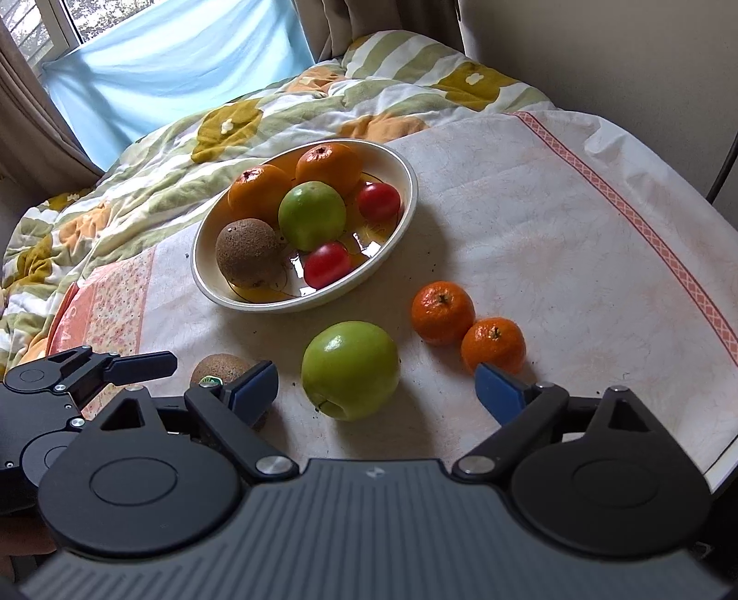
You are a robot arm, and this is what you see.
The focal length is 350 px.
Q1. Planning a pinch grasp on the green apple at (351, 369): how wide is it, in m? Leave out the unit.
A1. 0.052

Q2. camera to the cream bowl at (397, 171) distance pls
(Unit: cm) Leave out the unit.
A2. 28.2

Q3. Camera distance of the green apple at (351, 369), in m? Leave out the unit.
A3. 0.166

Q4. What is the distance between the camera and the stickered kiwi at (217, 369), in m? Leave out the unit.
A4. 0.191

